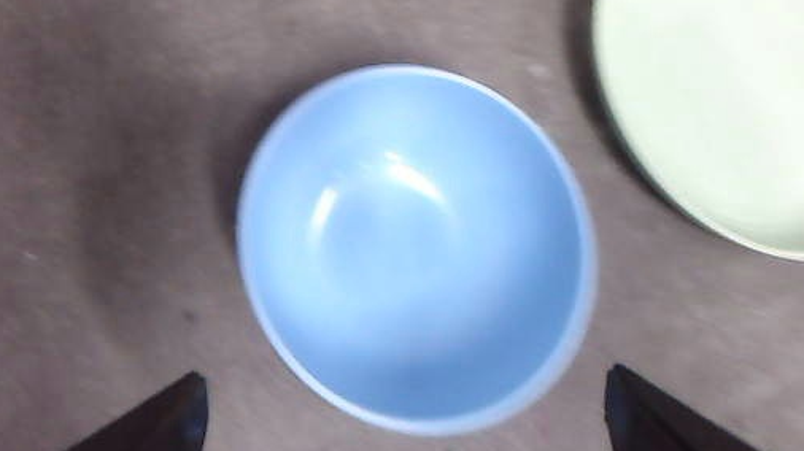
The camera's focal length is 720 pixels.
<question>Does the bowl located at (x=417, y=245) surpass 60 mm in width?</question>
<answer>yep</answer>
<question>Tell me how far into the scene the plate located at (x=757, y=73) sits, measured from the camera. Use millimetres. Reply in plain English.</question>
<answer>The estimated depth of the plate located at (x=757, y=73) from the camera is 399 mm.</answer>
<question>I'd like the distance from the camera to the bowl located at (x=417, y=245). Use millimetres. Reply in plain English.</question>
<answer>The distance from the camera to the bowl located at (x=417, y=245) is 314 mm.</answer>
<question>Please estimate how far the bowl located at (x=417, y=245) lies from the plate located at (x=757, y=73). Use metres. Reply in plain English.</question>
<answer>As the crow flies, the bowl located at (x=417, y=245) to the plate located at (x=757, y=73) is 0.226 m.</answer>
